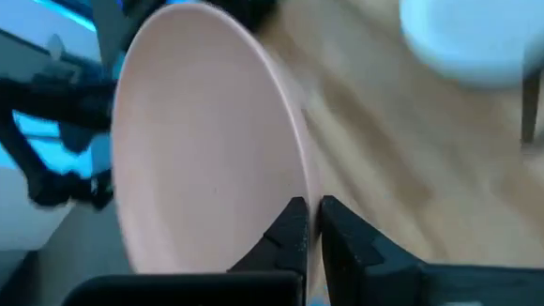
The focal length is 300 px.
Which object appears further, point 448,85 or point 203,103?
point 448,85

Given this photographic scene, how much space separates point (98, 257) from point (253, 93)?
2.913 m

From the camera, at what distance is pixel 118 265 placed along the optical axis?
2.311m

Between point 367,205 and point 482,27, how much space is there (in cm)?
22.1

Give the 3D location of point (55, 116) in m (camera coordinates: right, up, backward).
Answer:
(-0.402, 0.067, -0.579)

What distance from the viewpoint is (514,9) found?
26.5 cm

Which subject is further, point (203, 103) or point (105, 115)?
point (105, 115)

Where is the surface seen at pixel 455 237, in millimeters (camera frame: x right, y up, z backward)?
(189, -88, -304)

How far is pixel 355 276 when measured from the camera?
0.063 meters

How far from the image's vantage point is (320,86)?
46.8 centimetres

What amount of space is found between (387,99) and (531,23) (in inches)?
6.36

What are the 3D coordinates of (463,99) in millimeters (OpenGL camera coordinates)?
(216, 60, -334)

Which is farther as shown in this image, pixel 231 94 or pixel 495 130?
pixel 495 130

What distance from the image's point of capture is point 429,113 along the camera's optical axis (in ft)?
1.165

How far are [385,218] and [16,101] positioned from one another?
62.1cm

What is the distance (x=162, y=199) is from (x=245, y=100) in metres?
0.101

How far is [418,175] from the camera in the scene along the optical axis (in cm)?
34.5

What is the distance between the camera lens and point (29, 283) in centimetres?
338.4

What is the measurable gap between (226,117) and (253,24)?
48.1 centimetres

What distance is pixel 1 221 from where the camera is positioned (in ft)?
9.603

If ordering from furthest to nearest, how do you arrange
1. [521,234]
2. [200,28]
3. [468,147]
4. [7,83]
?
1. [7,83]
2. [468,147]
3. [521,234]
4. [200,28]

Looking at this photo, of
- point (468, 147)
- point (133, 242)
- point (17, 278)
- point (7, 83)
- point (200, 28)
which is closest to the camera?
point (200, 28)

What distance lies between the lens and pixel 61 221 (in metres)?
3.231
